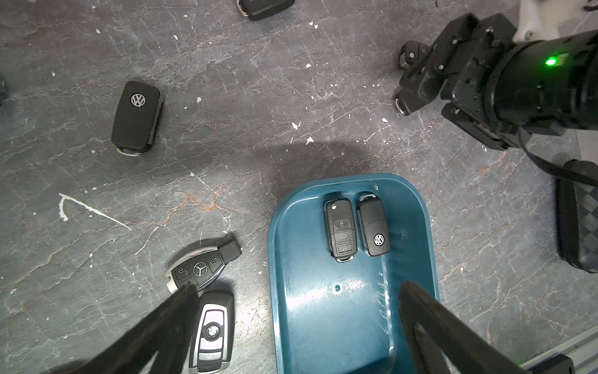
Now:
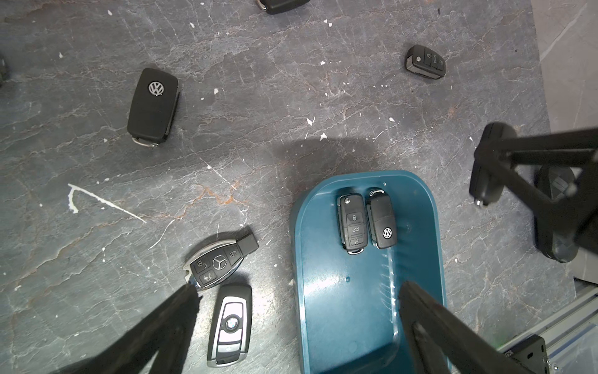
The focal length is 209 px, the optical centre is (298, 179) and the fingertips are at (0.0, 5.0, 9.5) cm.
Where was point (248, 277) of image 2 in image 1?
[232, 284]
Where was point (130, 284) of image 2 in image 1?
[115, 289]
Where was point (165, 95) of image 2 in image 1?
[147, 106]
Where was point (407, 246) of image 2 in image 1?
[402, 254]
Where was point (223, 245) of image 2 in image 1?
[205, 251]
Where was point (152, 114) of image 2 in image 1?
[134, 124]
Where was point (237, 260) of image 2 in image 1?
[218, 267]
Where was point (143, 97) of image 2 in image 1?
[125, 109]
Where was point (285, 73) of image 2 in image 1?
[269, 78]
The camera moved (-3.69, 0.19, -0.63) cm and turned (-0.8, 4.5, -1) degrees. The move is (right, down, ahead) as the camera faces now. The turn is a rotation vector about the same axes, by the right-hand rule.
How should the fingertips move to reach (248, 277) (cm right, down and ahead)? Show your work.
Same point in image 1: (232, 284)
Lens distortion: small
With the camera's turn undone = (232, 284) rotated by (0.8, -4.5, 1) degrees = (212, 282)
Shift in x = 212 - 248 = -36 px
Pixels from centre = 212 - 298 = -86 px
Depth = (focal length * move right - pixels from centre * move ahead) / shift = (209 * (-3.69) - (-86) * (-0.63)) / (-36) = (-771.21 - 54.18) / (-36) = -825.39 / (-36) = 22.9 cm
Right of the camera ≈ -5.4 cm
Down from the camera ≈ 10.0 cm
Offset = (right, down, depth) - fingertips = (-5.4, 10.0, 22.9) - (0.0, 5.0, 9.5) = (-5.4, 5.0, 13.4) cm
If I closed now, would that point be between the fingertips? no
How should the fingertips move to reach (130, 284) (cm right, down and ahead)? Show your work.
Same point in image 1: (115, 289)
Lens distortion: small
With the camera's turn undone = (115, 289) rotated by (0.8, -4.5, 1) degrees = (83, 290)
Shift in x = 83 - 130 = -47 px
Pixels from centre = 83 - 298 = -215 px
Depth = (focal length * move right - pixels from centre * move ahead) / shift = (209 * (-3.69) - (-215) * (-0.63)) / (-47) = (-771.21 - 135.45) / (-47) = -906.66 / (-47) = 19.3 cm
Right of the camera ≈ -15.5 cm
Down from the camera ≈ 9.1 cm
Offset = (right, down, depth) - fingertips = (-15.5, 9.1, 19.3) - (0.0, 5.0, 9.5) = (-15.5, 4.1, 9.8) cm
If I closed now, would that point be between the fingertips? no
